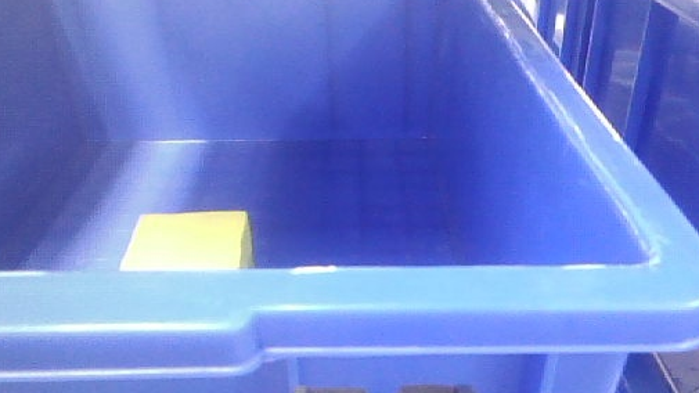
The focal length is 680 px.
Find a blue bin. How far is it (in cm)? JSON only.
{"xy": [356, 305], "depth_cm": 16.2}
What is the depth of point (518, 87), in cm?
30.7
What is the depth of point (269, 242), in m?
0.465
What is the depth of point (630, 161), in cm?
21.8
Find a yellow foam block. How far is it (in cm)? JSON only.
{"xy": [187, 240], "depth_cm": 37.0}
